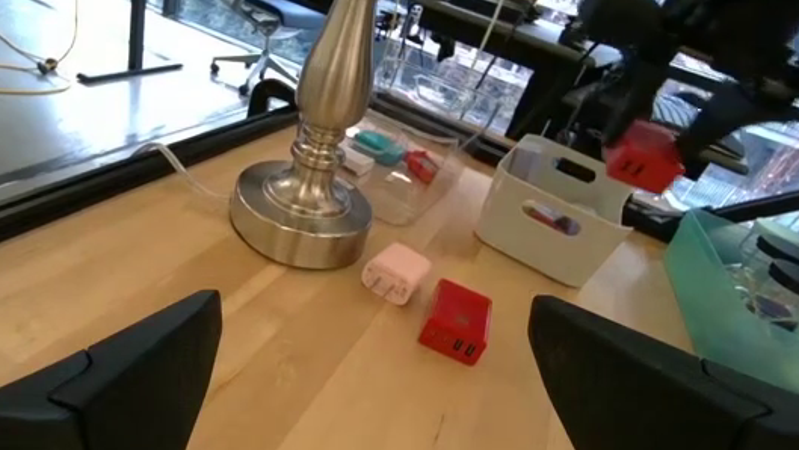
Along the tool's pointing axis, how far past the tip is the pink block?
=> around 26.2 cm
Estimate how far the pink block sits to the left or right of the gripper tips.
=> right 4.3 cm
